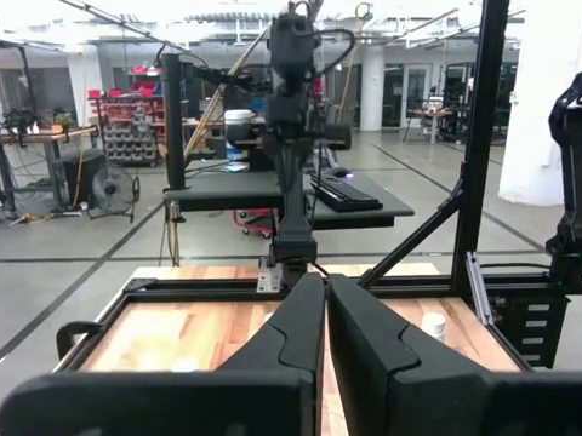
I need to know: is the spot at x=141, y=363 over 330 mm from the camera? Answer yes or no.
Yes
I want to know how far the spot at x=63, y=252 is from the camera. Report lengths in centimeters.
287.9
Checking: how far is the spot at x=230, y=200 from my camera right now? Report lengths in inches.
44.6
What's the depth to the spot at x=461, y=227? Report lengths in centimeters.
79.8
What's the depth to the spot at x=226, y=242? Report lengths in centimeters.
301.5
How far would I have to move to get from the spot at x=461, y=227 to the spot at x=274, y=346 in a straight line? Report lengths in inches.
32.0
